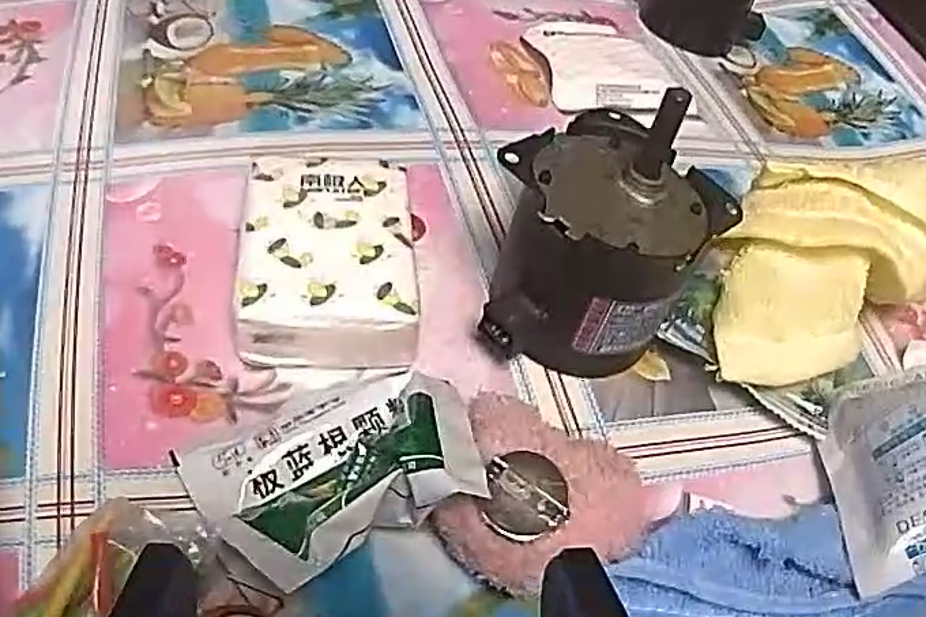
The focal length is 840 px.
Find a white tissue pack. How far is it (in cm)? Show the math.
Position in the image: (322, 262)
Edge pixels: (237, 262), (414, 262)
Size in the image = 414 - 237 = 177 px
Actual size: about 5.2 cm
Distance = focal length * actual size / size in the image = 840 * 5.2 / 177 = 24.7 cm
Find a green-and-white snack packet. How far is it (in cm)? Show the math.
Position in the image: (352, 458)
Edge pixels: (211, 530), (468, 422)
Size in the image = sqrt((468 - 211)^2 + (530 - 422)^2) = 279 px
Actual size: about 7.1 cm
Distance = focal length * actual size / size in the image = 840 * 7.1 / 279 = 21.4 cm
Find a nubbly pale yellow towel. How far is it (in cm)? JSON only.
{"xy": [836, 237], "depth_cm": 25.8}
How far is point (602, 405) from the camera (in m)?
0.255
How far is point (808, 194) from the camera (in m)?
0.275
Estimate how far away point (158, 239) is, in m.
0.277
